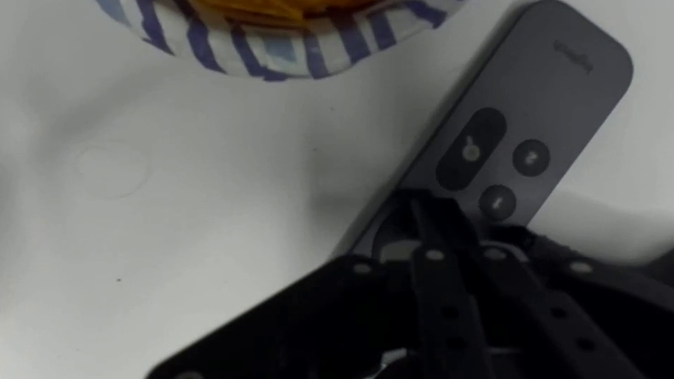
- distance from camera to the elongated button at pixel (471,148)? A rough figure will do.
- Approximately 0.18 metres.
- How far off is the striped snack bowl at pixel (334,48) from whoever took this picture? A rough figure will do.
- 0.15 metres, roughly.
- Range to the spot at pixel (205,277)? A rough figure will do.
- Maybe 0.19 metres.
